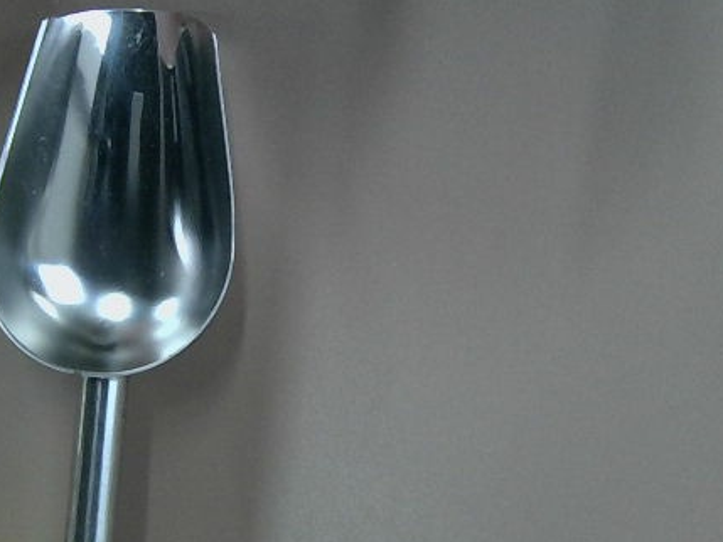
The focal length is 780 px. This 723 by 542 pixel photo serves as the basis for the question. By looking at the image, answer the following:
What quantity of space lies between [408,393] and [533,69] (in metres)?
0.143

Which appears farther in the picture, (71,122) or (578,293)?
(578,293)

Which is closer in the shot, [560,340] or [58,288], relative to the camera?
[58,288]

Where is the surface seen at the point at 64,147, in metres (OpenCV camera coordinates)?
(-0.115, -0.048, 0.301)

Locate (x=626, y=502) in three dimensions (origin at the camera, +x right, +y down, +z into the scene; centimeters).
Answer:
(11.4, 10.0, 33.4)

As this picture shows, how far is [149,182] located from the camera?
11.92 inches

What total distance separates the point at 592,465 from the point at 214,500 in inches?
6.51

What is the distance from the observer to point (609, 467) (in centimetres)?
33.2

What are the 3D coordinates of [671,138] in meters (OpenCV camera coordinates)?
(0.125, -0.053, 0.319)

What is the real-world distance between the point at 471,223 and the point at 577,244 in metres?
0.044

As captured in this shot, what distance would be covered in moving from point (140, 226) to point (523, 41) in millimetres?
169

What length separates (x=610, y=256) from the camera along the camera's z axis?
0.324 metres

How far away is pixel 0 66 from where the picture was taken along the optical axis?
12.95 inches

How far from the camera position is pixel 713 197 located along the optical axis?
32.0cm

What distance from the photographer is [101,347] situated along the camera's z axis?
290 mm

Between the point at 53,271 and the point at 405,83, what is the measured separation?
0.158 meters

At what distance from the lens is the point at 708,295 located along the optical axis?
12.75 inches

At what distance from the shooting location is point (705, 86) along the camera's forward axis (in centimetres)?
31.6

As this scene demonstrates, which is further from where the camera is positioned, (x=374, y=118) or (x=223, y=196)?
(x=374, y=118)

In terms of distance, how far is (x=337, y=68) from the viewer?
1.057 ft

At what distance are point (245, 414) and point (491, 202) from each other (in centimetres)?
13.9
